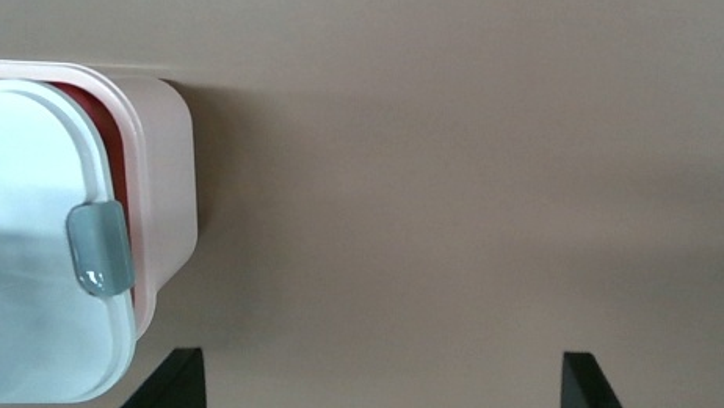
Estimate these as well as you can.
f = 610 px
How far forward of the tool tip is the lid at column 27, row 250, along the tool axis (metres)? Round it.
0.25 metres
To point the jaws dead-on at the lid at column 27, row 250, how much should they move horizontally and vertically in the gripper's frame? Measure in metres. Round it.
0.26 metres left, 0.04 metres down
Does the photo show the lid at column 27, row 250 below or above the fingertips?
above
